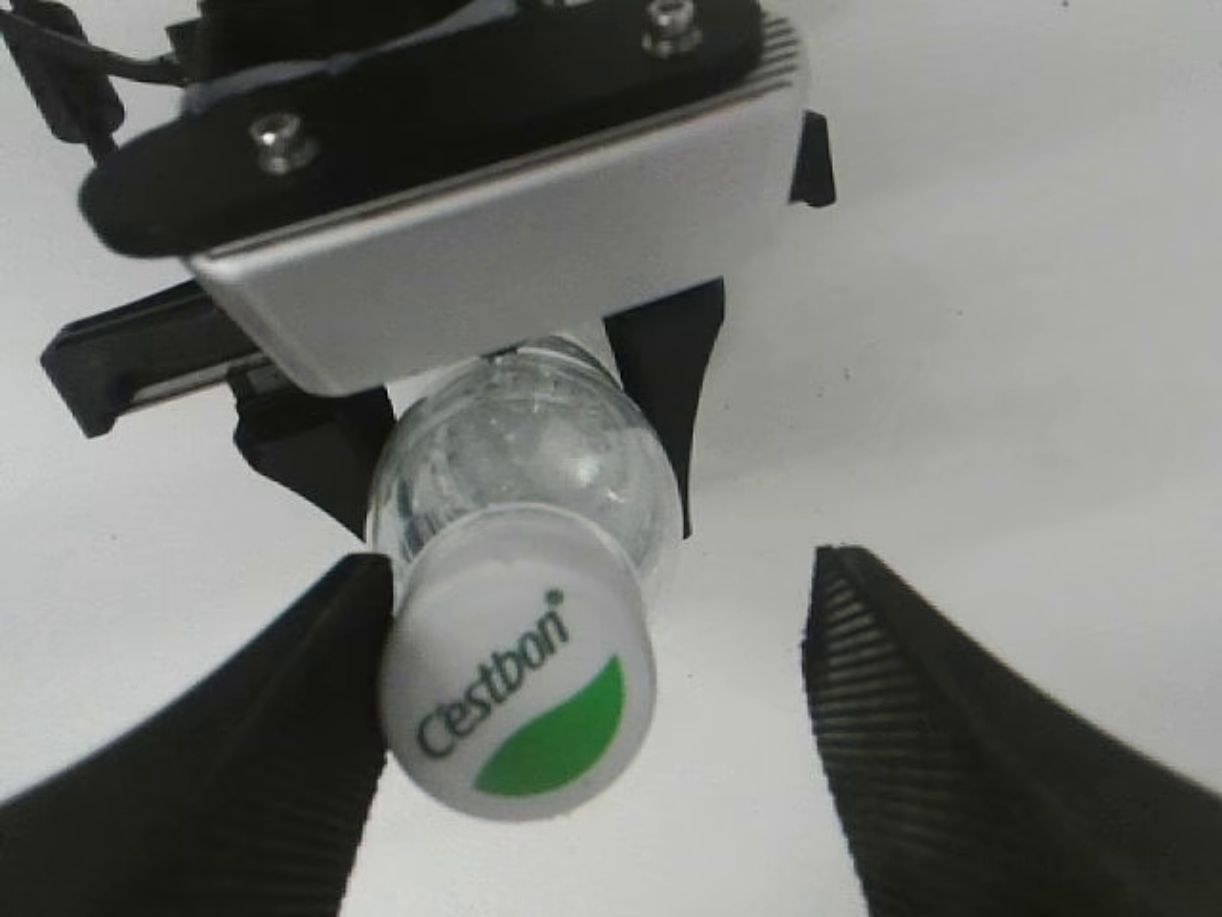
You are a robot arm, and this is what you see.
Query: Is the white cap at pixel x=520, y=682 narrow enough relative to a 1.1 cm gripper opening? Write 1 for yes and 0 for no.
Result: 0
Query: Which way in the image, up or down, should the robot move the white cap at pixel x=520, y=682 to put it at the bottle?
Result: up
